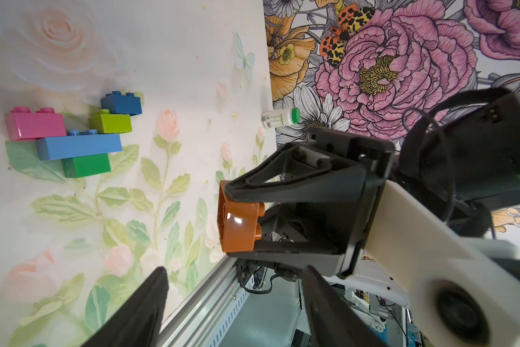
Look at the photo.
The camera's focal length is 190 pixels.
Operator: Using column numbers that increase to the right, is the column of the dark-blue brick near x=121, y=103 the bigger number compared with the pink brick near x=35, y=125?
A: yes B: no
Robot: A
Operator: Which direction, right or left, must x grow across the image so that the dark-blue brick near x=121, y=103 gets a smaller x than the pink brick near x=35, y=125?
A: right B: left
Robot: B
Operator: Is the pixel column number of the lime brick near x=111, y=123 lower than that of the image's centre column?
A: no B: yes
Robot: B
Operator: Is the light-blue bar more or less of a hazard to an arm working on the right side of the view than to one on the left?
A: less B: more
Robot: A
